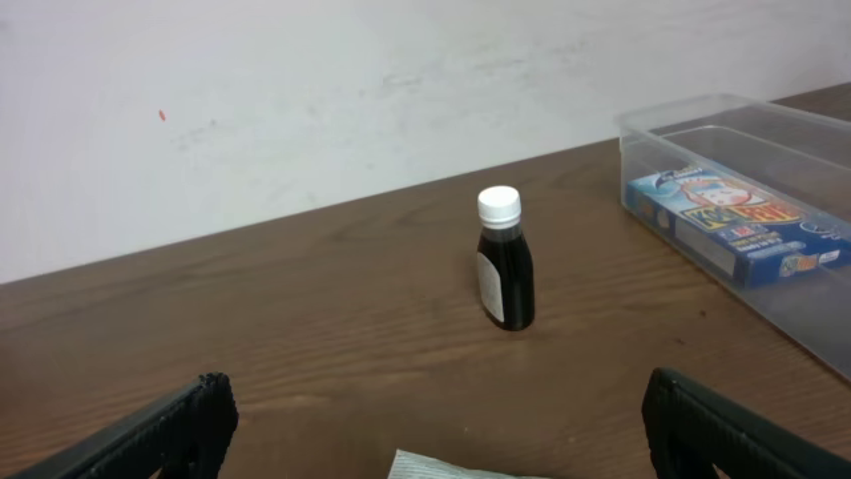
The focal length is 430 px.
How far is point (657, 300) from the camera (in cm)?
34.7
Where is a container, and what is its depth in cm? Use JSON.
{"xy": [737, 157], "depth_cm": 43.3}
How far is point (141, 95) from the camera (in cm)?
50.6
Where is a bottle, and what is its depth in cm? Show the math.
Position in the image: (507, 281)
Endpoints: (477, 260), (530, 257)
Apparent size = √((530 - 477)² + (260 - 257)²) = 53 px
Real size ≈ 3.9 cm
Distance from the camera = focal length · real size / apparent size = 430 · 3.9 / 53 = 31.6 cm
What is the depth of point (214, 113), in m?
0.53
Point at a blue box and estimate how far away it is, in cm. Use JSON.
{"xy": [754, 240], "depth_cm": 30.8}
